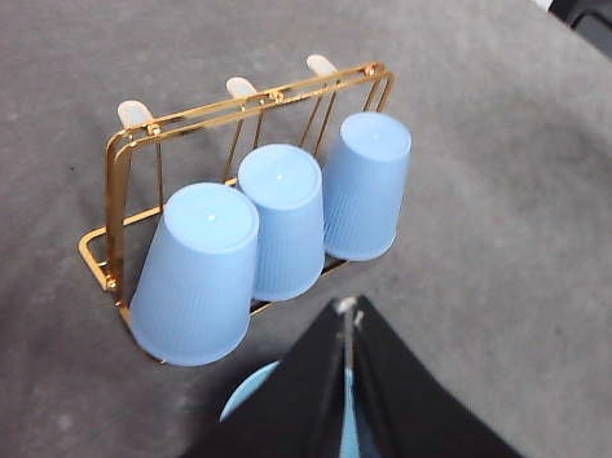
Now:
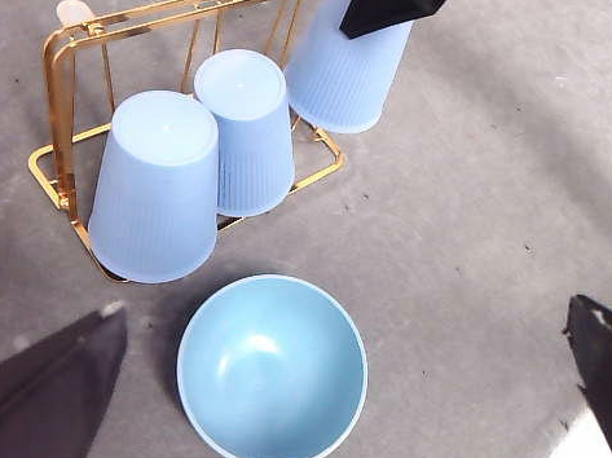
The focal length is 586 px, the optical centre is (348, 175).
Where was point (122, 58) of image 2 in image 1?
[170, 149]
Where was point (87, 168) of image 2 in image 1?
[133, 251]
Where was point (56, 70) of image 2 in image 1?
[116, 165]
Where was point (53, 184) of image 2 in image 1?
[101, 266]
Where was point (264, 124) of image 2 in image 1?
[300, 213]
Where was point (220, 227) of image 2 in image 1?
[253, 309]
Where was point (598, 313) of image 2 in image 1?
on the gripper
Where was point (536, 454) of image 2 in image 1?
out of view
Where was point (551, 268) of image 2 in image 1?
[584, 355]
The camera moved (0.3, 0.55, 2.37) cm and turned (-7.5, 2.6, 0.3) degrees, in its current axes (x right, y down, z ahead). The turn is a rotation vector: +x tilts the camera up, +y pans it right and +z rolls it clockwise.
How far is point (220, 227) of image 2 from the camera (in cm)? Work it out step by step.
Same point in image 1: (253, 309)
Lens distortion: small
With the camera's turn undone = (253, 309) rotated by (7.5, -2.6, -0.3) degrees = (228, 232)
Disparity in x = 228 - 220 = 8 px, too small to triangulate
Depth ~ 48.0 cm
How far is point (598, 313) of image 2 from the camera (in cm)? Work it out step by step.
Same point in image 1: it moves with the camera, so can't triangulate
Depth ~ 11.0 cm
